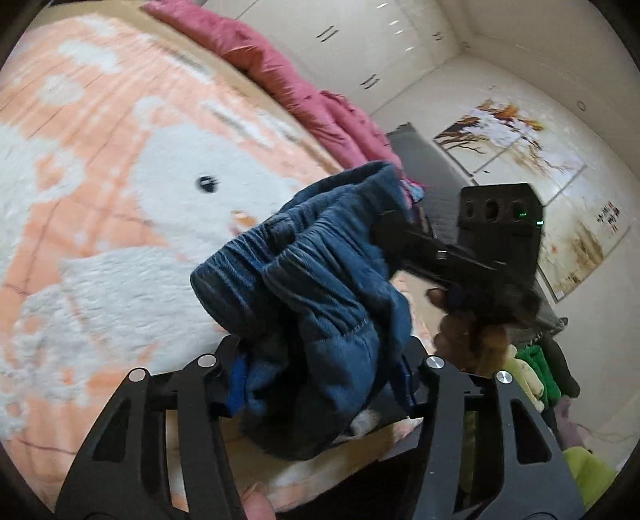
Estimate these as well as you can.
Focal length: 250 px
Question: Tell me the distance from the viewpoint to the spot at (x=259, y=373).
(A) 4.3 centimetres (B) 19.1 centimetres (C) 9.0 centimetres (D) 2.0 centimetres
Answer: C

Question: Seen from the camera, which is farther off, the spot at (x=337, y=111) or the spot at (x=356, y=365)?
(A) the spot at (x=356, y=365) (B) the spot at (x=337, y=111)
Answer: B

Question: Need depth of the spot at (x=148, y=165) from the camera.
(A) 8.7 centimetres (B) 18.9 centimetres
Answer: B

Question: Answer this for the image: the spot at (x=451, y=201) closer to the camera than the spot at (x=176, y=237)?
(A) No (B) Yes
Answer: A

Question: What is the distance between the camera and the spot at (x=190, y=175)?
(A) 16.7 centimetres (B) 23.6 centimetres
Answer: B

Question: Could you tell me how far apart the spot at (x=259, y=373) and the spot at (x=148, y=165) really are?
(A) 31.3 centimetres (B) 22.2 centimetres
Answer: B

